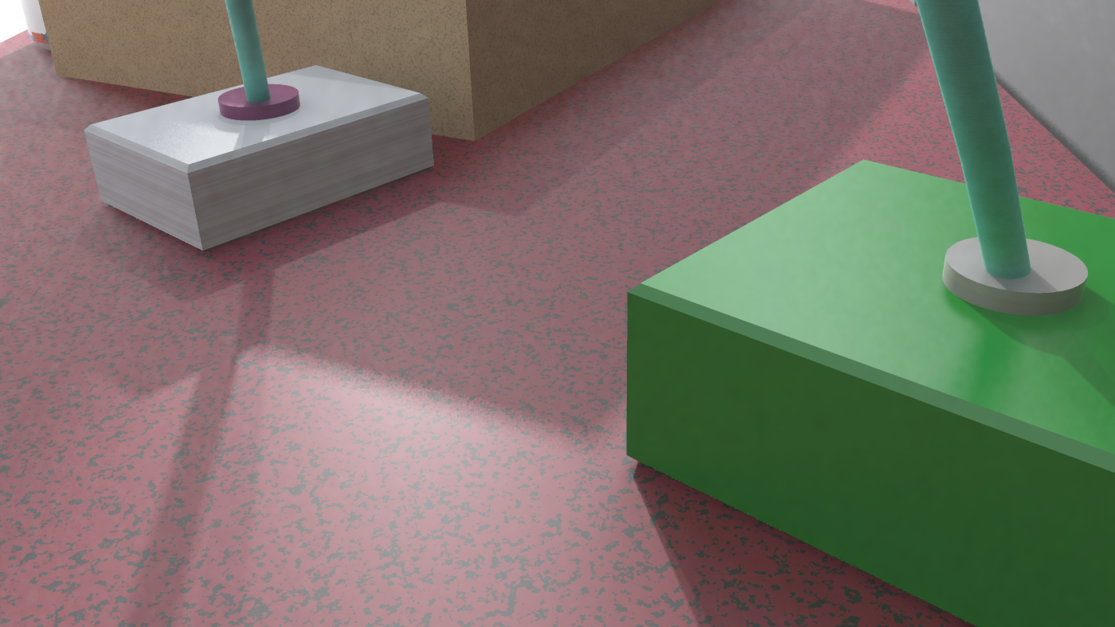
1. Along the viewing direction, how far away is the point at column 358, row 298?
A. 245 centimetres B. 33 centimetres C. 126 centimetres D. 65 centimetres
B
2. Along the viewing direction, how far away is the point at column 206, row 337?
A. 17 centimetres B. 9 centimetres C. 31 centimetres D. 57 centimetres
C
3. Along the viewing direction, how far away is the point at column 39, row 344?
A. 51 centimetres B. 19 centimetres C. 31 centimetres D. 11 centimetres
C
